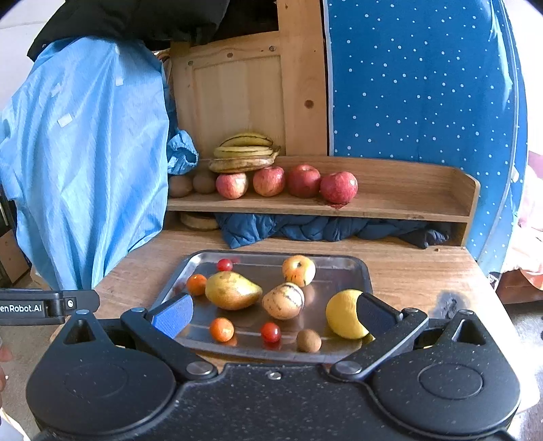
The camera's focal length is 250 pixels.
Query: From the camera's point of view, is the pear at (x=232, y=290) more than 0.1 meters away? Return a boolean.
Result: true
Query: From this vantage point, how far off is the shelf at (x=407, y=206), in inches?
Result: 17.2 inches
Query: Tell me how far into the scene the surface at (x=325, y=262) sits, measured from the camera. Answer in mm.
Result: 407 millimeters
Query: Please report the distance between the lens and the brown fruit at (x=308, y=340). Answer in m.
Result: 0.264 meters
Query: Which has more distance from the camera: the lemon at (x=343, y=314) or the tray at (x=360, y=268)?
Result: the tray
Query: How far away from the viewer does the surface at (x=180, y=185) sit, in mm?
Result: 528 millimeters
